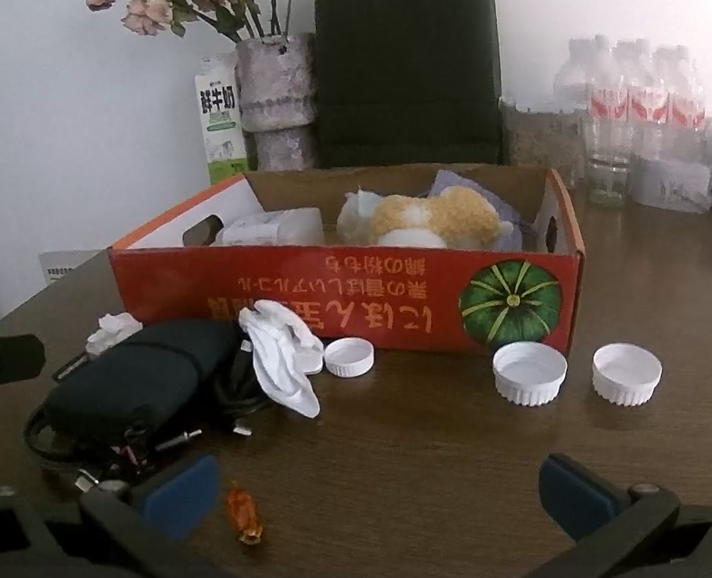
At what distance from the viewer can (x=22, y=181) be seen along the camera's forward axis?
3.726 feet

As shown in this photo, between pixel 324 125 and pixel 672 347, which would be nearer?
pixel 672 347

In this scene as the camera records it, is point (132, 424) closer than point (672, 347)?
Yes

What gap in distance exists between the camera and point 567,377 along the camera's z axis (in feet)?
0.87

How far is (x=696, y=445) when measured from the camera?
0.655 feet

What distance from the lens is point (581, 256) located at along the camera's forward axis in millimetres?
248

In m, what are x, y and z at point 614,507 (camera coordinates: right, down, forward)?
(0.052, 0.043, 0.082)

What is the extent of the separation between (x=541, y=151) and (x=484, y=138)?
0.08m

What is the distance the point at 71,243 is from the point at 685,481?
1362mm

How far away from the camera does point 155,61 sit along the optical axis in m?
0.86

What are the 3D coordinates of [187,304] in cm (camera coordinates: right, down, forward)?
(-12.0, 0.9, 33.9)

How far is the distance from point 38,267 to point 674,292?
1.52 metres

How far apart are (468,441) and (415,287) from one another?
94 mm

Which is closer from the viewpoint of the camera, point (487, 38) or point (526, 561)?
point (526, 561)

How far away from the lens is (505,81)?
2.242 ft

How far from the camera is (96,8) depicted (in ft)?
2.05

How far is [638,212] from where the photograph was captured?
0.53 metres

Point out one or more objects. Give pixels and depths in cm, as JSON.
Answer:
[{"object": "black pouch", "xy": [141, 377], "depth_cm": 23.4}, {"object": "orange candy", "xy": [246, 515], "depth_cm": 18.7}, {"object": "orange cardboard box", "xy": [352, 297], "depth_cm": 29.7}]
